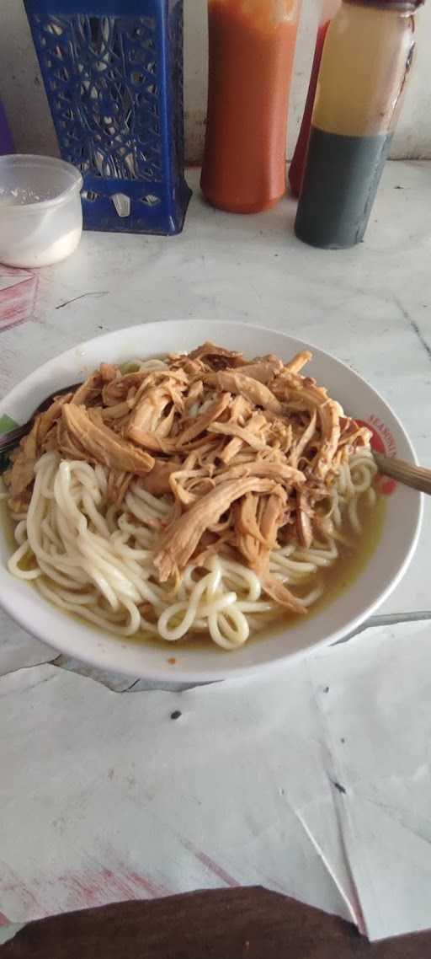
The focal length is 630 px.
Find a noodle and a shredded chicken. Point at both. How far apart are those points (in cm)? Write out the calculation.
Noodle: at (129, 568), depth: about 28.4 cm
Shredded chicken: at (206, 452), depth: about 30.5 cm
Difference across the image: about 6.3 cm
Depth difference = 30.5 - 28.4 = 2.1 cm
Distance = sqrt(difference across the image^2 + depth difference^2) = sqrt(6.3^2 + 2.1^2) = 6.6 cm
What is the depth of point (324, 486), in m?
0.31
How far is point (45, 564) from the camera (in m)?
0.29
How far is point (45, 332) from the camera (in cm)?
45.0
